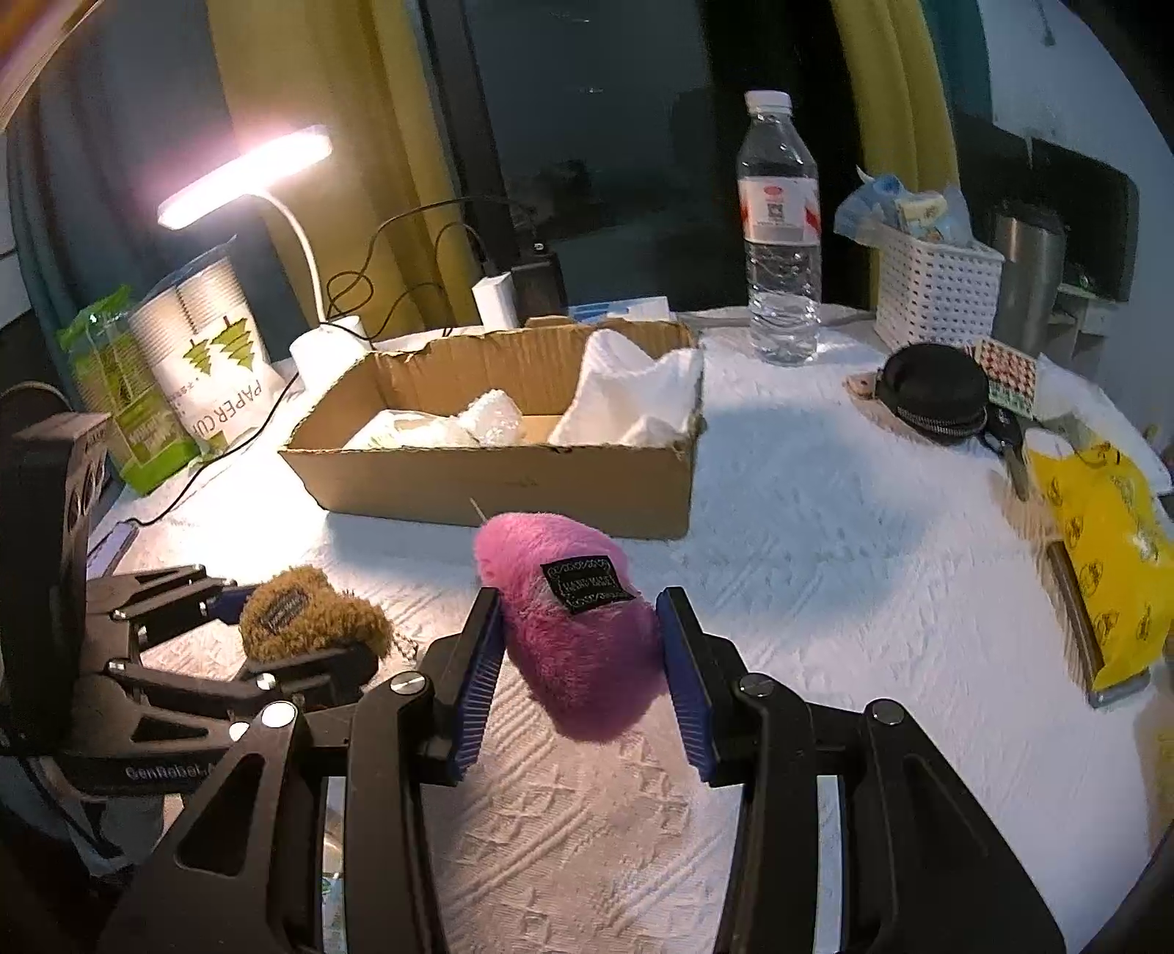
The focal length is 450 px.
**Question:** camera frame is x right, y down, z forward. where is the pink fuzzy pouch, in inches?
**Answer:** (0.0, 1.4, 4.0)

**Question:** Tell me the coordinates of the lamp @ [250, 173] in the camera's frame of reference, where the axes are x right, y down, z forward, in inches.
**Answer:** (-10.0, -9.3, 8.5)

